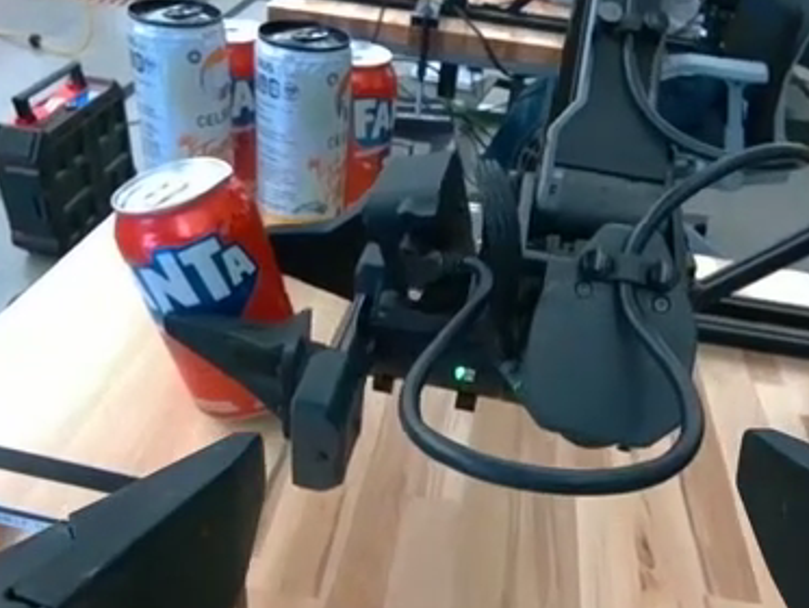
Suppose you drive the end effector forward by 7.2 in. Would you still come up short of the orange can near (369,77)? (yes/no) yes
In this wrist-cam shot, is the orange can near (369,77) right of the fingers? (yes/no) no
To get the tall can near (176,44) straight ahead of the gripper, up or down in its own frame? In the gripper's own frame, the vertical direction toward the tall can near (176,44) is up.
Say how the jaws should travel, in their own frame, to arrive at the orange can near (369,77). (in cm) The gripper should go 6.4 cm to the left, 6.2 cm up and 42.1 cm forward.
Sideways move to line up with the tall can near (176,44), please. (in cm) I'd say 16.6 cm to the left.
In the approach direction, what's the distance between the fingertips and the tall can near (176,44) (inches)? Roughly 13.4 in.
